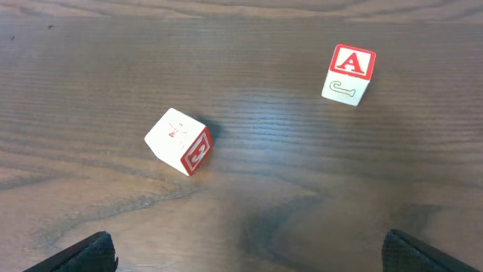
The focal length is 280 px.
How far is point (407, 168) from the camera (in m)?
0.19
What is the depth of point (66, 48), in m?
0.27
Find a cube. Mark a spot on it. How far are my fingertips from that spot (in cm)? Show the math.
Where the fingertips would meet: pixel (243, 252), depth: about 9.5 cm
Cube: pixel (177, 139), depth: about 17.9 cm
Forward = object depth - fingertip depth = 17.9 - 9.5 = 8.4 cm
Right of the fingertips: about -4.3 cm
Down from the fingertips: about -4.2 cm
Straight-line distance = sqrt(forward^2 + right^2 + down^2) = sqrt(8.4^2 + (-4.3)^2 + (-4.2)^2) = 10.3 cm
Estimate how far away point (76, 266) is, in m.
0.08
